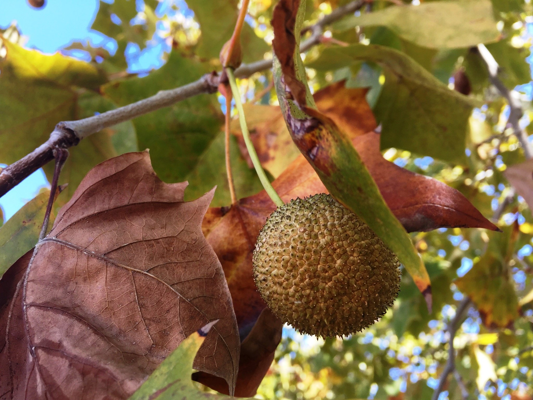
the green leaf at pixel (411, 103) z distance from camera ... 20 cm.
